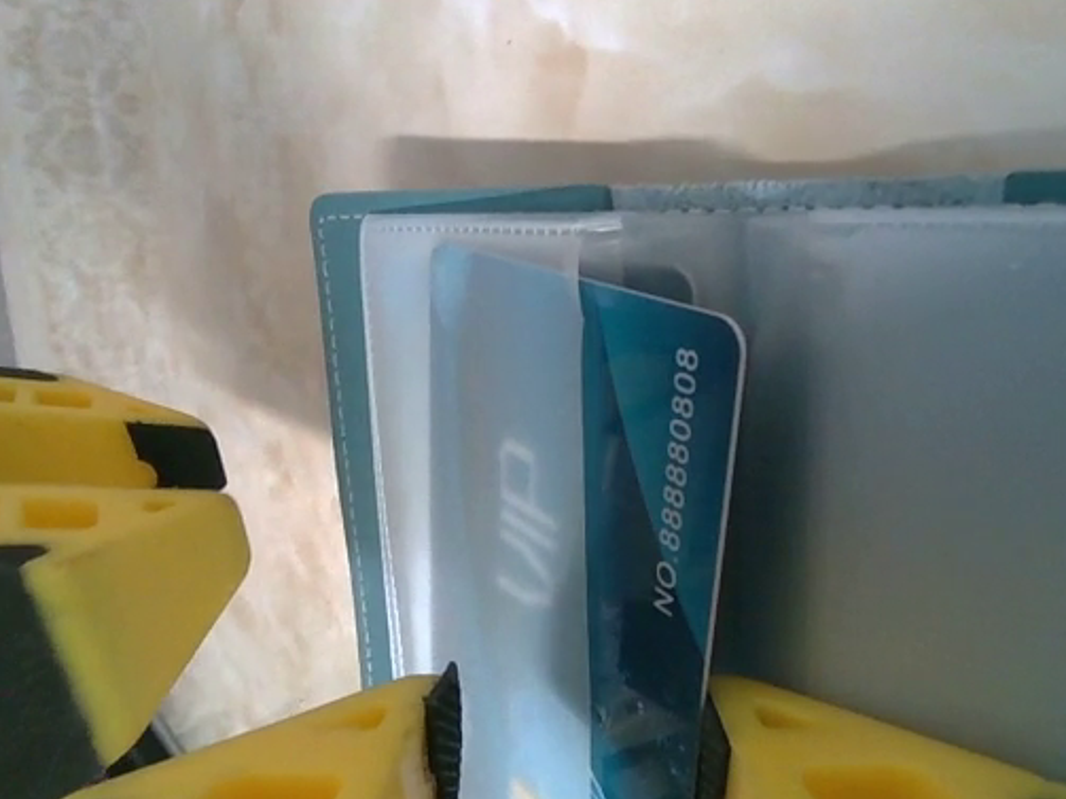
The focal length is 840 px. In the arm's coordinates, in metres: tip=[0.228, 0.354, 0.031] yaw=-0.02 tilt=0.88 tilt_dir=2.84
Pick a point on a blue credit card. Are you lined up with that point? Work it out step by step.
Blue credit card: at (653, 499)
Going straight down, the gripper lands at: (603, 700)
Error right in the picture ≈ 0.005 m
Error up in the picture ≈ 0.026 m
Picture right, in the arm's axes = (cos(yaw), sin(yaw)) = (cos(-0.02), sin(-0.02)) = (1.000, -0.020)
Picture up, in the arm's axes = (-sin(yaw), cos(yaw)) = (0.020, 1.000)
Move = error right × picture right + error up × picture up = 0.005 × (1.000, -0.020) + 0.026 × (0.020, 1.000) = (0.006, 0.026) m
Goal = tip + move = (0.228, 0.354) + (0.006, 0.026) = (0.234, 0.380) m
Length of the move = √(0.006² + 0.026²) = 0.027 m
Lined up (within 0.02 m)? 0.027 ≥ 0.02, so no
